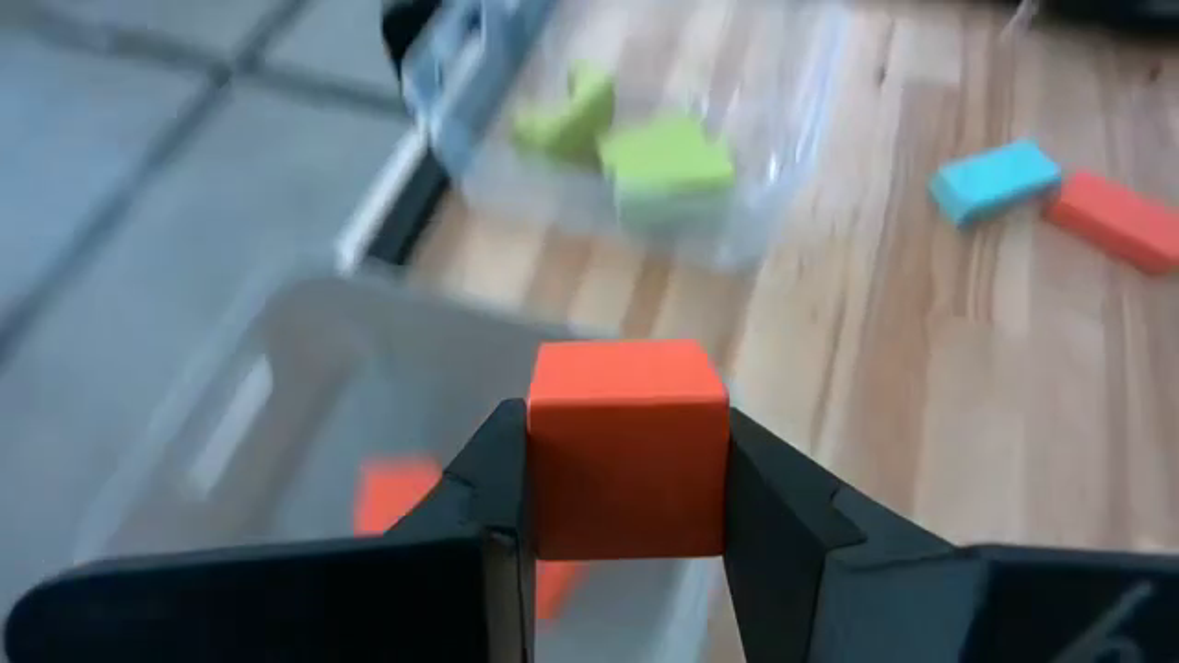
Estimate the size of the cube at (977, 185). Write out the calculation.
Actual size ≈ 6.3 cm
Endpoints: (937, 202), (1048, 158)
Size in the image = √((1048 − 937)² + (202 − 158)²) = 119 px
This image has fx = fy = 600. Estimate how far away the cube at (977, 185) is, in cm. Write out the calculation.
Depth = focal length × actual size ÷ size in the image = 600 × 6.3 ÷ 119 = 31.8 cm
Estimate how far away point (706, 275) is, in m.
0.315
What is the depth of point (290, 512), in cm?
26.9
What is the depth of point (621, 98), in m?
0.376
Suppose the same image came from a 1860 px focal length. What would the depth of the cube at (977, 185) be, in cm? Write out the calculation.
Depth = focal length × actual size ÷ size in the image = 1860 × 6.3 ÷ 119 = 98.5 cm
